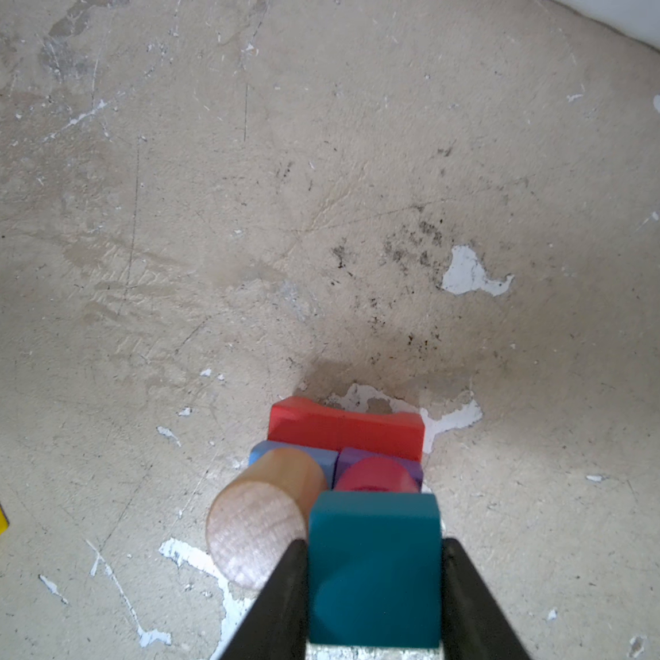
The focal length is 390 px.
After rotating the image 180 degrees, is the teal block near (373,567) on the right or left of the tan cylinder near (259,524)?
left
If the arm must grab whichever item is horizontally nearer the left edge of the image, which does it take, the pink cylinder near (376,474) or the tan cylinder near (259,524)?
the tan cylinder
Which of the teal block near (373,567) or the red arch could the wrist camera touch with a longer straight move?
the red arch
